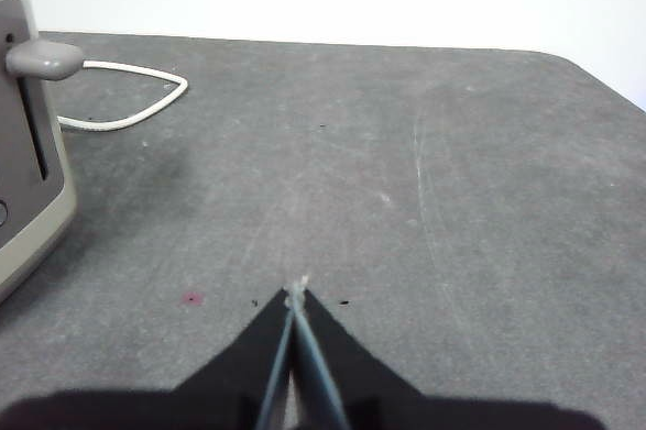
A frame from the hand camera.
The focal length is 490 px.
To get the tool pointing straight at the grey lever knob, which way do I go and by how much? left 4.7 inches and up 2.0 inches
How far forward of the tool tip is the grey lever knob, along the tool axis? approximately 4.9 inches
